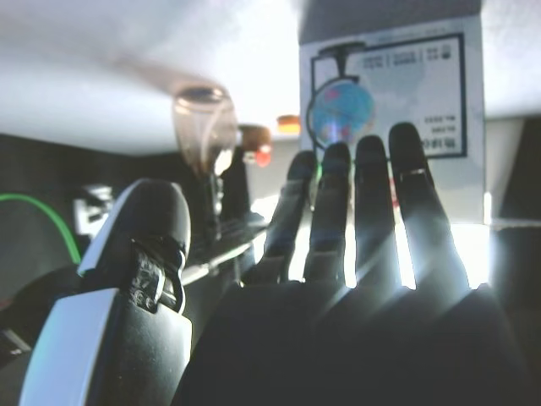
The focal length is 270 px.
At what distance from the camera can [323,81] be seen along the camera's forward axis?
9.35 inches

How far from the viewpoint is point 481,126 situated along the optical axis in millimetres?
204

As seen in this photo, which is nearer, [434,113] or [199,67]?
[434,113]

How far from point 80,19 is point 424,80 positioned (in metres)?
0.278

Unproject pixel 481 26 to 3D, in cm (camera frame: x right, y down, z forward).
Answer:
(14.8, -14.0, 20.4)

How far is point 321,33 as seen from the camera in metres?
0.230

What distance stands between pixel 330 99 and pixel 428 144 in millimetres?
88

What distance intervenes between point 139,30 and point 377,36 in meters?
0.200

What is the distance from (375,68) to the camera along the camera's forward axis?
22.5cm

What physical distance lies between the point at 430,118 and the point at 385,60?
0.200 ft

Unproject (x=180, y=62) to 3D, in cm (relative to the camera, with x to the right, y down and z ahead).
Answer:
(-10.9, -15.3, 28.2)

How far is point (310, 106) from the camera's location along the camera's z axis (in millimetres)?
240

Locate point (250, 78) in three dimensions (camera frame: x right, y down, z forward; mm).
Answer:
(-41, -152, 315)

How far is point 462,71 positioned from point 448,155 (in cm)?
6.5

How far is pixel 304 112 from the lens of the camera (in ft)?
0.793

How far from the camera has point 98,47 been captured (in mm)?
253

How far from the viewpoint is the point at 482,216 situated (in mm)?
204

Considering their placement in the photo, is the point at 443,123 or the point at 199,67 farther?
the point at 199,67

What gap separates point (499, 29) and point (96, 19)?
32.7 centimetres

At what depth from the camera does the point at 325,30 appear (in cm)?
22.6
